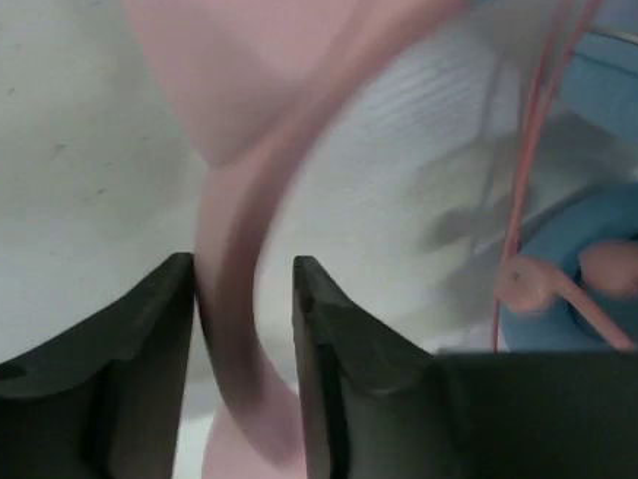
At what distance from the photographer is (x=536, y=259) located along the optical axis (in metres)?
0.19

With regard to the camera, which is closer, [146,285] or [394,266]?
[146,285]

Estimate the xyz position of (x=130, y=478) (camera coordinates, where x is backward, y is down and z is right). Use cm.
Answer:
(-8.2, 3.5, -2.7)

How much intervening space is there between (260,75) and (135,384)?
5.9 centimetres

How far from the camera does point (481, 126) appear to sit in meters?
0.18

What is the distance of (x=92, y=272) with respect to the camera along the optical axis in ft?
0.59

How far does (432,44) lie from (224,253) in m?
0.10

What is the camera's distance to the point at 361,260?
202 mm

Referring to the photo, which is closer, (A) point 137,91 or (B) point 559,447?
(B) point 559,447

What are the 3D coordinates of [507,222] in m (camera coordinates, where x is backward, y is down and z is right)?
(-0.208, -0.007, 0.066)

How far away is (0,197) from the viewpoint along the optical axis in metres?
0.16

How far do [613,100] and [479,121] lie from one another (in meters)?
0.04

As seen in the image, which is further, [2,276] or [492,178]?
[492,178]

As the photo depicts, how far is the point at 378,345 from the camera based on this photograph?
0.09 metres

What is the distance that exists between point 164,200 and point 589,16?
0.14 metres

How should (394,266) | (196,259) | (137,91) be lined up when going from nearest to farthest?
1. (196,259)
2. (137,91)
3. (394,266)

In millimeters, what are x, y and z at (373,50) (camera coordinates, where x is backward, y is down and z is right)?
(-96, -32, 9)

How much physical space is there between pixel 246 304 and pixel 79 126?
0.07 m

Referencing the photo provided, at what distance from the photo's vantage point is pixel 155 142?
0.527ft

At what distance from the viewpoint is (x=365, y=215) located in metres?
0.19

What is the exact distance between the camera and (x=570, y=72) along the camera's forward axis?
0.16 m

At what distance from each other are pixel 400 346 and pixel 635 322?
0.393 feet

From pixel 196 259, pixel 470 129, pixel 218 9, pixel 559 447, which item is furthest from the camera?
pixel 470 129
